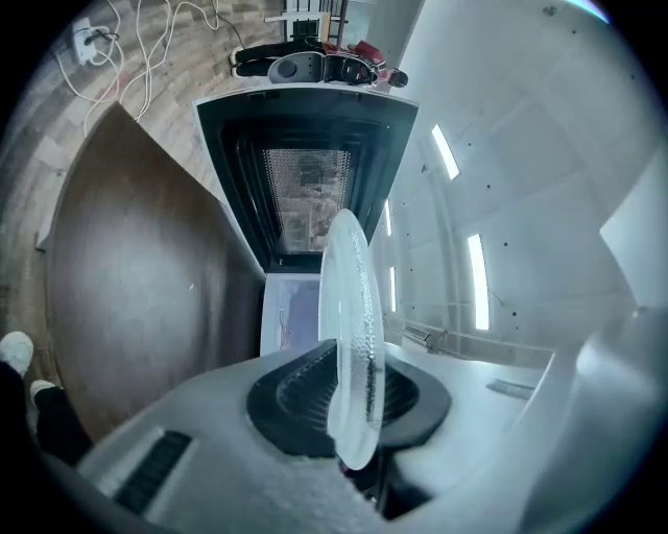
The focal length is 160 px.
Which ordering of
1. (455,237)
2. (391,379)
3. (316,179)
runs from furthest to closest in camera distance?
1. (455,237)
2. (316,179)
3. (391,379)

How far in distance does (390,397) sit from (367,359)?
2.6 cm

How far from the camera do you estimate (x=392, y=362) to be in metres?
0.07

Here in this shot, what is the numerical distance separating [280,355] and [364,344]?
0.167ft

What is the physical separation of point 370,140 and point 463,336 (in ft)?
11.51

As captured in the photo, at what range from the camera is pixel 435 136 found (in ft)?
7.33

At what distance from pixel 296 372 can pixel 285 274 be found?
0.34 metres

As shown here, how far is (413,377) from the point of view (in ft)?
0.19

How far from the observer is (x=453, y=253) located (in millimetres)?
2869

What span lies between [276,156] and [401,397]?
0.27m

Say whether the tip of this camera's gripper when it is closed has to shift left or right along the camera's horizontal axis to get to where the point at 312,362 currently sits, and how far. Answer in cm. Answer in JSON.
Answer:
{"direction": "left", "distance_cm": 2.2}

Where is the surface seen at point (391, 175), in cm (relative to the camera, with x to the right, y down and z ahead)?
(7.5, -12.6, 19.8)

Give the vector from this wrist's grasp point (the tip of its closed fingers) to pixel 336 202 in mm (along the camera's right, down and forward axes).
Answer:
(-11, -156, 140)

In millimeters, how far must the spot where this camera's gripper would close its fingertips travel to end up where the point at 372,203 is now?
209

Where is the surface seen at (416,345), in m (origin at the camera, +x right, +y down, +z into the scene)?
(1.803, 1.868, 3.176)

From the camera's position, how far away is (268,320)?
0.34 m

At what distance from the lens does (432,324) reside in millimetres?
3221

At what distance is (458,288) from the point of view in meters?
2.67

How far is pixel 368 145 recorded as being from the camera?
0.17m

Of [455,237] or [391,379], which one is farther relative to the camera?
[455,237]

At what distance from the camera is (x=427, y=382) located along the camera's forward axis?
5.3cm

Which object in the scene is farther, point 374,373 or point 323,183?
point 323,183

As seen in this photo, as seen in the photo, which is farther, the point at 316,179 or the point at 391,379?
the point at 316,179

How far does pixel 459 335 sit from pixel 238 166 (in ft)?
12.02

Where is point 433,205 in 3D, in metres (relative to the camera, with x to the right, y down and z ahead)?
(2.368, -1.472, 3.447)

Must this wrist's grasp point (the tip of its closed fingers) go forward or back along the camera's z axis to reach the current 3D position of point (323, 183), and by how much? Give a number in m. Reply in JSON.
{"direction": "forward", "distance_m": 0.110}

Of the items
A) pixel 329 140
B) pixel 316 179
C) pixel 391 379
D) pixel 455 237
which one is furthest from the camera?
pixel 455 237
